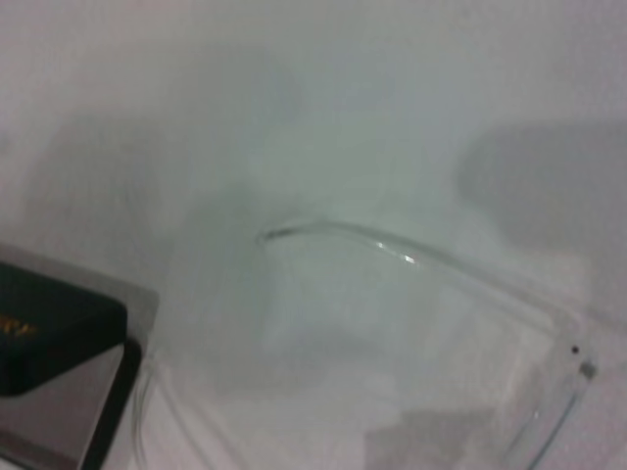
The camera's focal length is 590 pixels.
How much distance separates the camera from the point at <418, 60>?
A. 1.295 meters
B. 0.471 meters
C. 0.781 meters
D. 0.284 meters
D

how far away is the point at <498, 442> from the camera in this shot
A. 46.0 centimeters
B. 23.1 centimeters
B

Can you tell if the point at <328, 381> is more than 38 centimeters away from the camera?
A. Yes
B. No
B

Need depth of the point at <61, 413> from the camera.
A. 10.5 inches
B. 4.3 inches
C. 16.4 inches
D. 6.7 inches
A

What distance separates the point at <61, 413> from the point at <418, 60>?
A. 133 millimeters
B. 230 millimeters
B

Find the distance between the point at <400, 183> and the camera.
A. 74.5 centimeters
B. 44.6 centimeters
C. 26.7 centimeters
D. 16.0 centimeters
C

